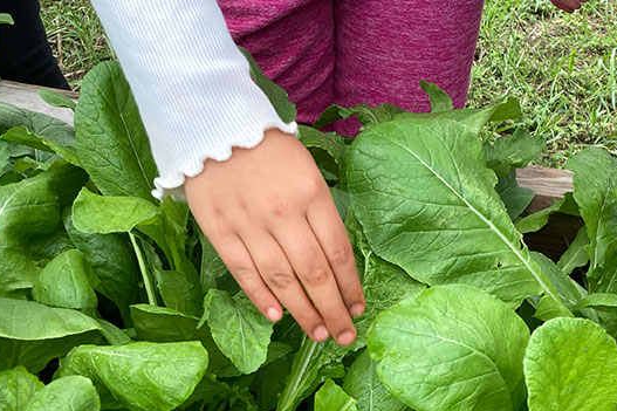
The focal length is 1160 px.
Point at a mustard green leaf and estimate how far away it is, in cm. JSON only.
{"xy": [437, 207], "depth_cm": 77.3}
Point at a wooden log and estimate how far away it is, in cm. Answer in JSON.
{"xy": [21, 97], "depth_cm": 100.4}
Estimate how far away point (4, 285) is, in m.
0.745
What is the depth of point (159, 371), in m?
0.649
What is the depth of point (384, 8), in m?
1.109
